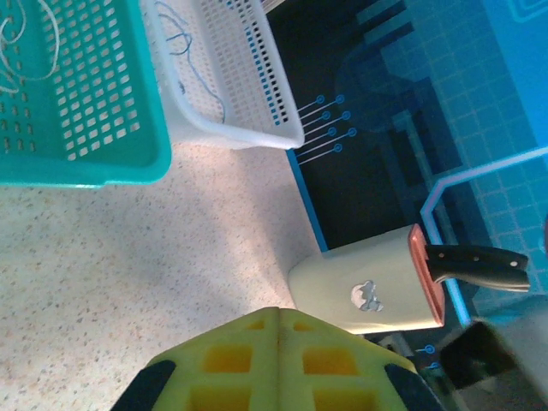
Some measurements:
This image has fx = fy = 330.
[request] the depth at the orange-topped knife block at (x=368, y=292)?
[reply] Around 47.3 centimeters
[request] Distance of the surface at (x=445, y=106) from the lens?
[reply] Around 59.9 centimeters
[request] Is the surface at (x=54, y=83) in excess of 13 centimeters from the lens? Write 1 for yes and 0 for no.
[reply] 1
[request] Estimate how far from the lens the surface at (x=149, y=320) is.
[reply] Around 31.6 centimeters
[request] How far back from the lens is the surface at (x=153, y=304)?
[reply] Around 32.5 centimeters
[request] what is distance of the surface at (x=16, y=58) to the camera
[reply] Around 28.3 centimeters
